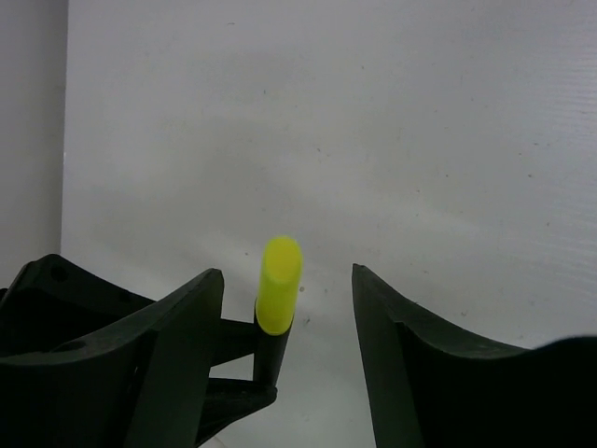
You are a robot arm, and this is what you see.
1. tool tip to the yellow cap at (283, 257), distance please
12 millimeters
